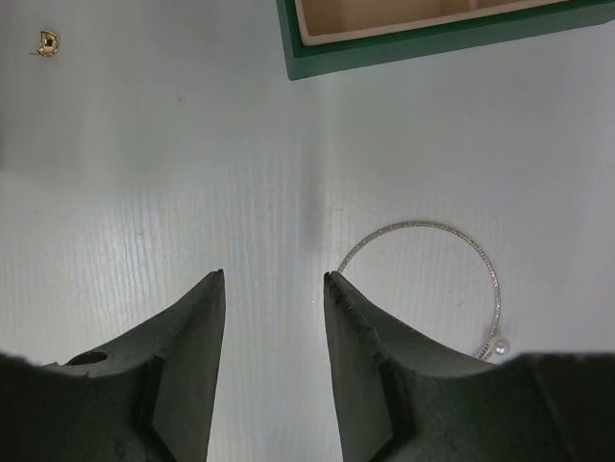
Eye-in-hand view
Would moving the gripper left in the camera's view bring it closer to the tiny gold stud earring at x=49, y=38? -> yes
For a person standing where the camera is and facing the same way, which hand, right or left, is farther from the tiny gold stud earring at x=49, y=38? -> right
